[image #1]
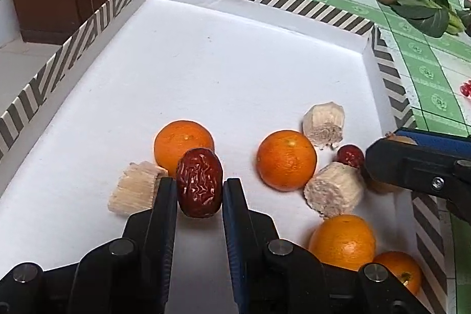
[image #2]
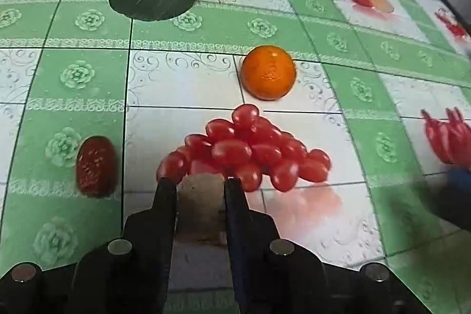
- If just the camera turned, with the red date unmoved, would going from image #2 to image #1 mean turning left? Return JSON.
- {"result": "yes"}
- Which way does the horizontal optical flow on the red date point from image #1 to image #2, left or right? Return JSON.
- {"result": "left"}
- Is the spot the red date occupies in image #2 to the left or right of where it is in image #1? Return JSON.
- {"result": "left"}
